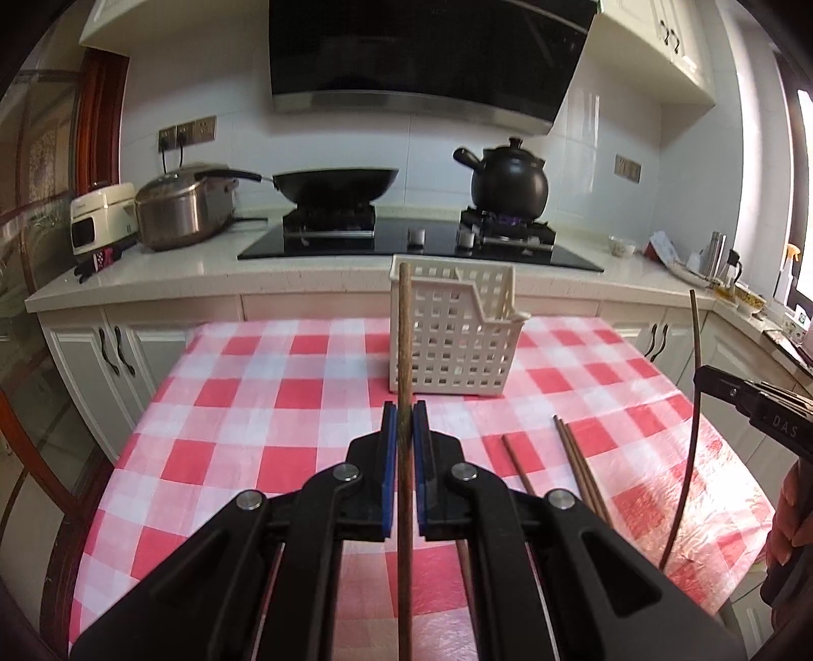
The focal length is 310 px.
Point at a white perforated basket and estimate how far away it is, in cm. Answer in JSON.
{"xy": [457, 351], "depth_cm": 34.1}
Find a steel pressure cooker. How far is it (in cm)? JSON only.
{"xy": [182, 211], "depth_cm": 58.3}
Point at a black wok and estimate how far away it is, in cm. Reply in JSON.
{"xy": [335, 186], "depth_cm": 60.1}
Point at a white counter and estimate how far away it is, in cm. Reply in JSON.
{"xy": [152, 275], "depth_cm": 45.6}
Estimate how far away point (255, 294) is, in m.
0.49
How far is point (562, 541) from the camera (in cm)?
5.0
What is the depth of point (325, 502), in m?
0.06
